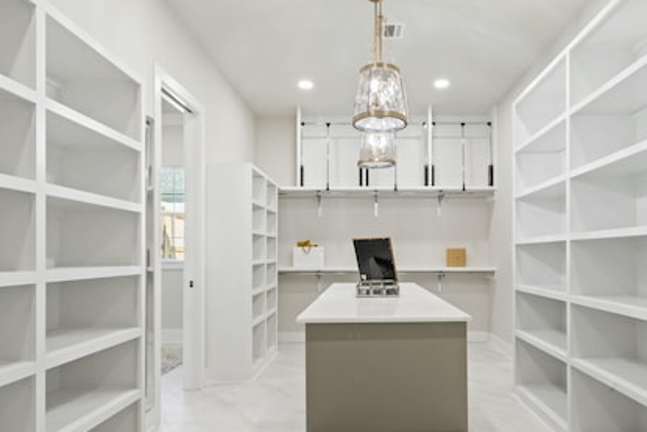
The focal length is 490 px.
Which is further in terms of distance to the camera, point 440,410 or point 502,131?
point 502,131

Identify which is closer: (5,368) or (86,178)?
(5,368)

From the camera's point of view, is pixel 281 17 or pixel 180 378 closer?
pixel 281 17

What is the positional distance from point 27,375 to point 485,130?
5698 mm

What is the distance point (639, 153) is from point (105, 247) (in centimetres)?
251

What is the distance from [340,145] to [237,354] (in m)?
3.00

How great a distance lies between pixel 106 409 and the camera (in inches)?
82.4

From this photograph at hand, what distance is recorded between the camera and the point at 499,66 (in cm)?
471

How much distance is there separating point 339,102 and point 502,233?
244cm

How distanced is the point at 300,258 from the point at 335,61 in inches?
97.3

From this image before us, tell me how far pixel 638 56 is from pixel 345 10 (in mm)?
2004

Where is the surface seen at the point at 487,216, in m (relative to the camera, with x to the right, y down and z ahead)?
(2.11, 0.00, 6.18)

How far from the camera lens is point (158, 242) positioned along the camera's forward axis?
3416 mm

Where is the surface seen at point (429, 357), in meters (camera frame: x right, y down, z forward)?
(0.40, 0.53, 1.77)

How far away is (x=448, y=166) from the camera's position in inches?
243

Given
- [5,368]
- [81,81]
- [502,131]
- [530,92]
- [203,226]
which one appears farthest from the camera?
[502,131]

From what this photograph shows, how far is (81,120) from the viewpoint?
1990 millimetres

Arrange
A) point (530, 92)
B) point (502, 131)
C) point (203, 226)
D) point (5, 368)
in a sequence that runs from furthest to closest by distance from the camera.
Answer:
point (502, 131), point (203, 226), point (530, 92), point (5, 368)

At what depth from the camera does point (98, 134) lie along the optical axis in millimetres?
2154

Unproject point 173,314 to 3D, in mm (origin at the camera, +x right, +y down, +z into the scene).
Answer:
(-2062, 1386, 7023)

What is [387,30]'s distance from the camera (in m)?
3.96

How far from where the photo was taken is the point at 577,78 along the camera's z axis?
297cm

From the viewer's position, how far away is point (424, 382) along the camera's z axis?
1.75 m
